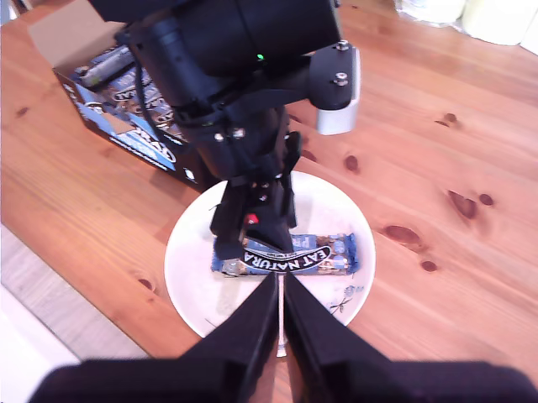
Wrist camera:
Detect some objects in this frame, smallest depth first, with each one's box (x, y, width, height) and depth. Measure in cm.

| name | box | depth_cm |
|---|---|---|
| white plate | [165, 171, 210, 166] | 35.2 |
| cardboard snack bar box | [29, 0, 190, 191] | 46.3 |
| blue snack bar | [101, 67, 57, 39] | 49.2 |
| white jar | [462, 0, 76, 45] | 55.2 |

